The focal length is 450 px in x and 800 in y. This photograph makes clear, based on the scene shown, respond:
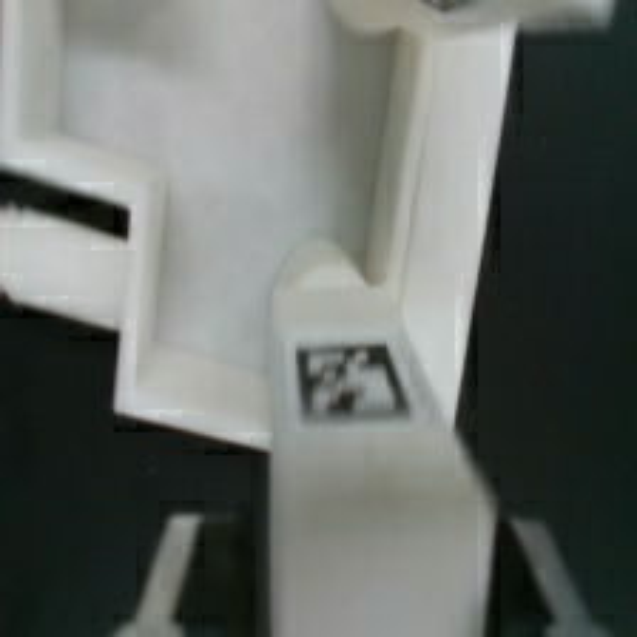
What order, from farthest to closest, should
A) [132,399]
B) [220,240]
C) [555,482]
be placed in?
[555,482], [220,240], [132,399]

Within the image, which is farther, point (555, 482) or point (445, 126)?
point (555, 482)

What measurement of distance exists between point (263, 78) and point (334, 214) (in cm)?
3.2

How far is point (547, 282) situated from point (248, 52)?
11.3 centimetres

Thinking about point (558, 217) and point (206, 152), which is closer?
point (206, 152)

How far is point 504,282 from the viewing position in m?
0.159

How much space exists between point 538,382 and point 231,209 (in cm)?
11.6

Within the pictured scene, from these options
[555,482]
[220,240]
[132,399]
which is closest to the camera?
[132,399]

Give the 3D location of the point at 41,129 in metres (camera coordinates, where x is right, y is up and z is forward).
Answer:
(-0.075, 0.027, 0.119)

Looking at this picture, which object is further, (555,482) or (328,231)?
(555,482)

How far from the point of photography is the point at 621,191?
0.527 feet

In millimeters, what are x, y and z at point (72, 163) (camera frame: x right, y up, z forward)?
(-62, 21, 111)

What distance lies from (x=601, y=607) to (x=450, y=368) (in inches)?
4.48

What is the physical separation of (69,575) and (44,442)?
2.8cm

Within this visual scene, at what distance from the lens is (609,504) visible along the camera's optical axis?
0.588 feet

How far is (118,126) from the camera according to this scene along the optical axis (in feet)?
0.438

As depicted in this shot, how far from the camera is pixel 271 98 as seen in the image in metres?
0.138

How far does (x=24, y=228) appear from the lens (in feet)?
0.387

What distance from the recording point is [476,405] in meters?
0.164

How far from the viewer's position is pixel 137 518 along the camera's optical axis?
152mm

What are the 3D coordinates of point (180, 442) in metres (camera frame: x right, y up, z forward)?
(-0.048, -0.024, 0.150)

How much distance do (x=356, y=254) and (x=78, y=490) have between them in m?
0.101

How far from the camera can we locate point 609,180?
0.159m
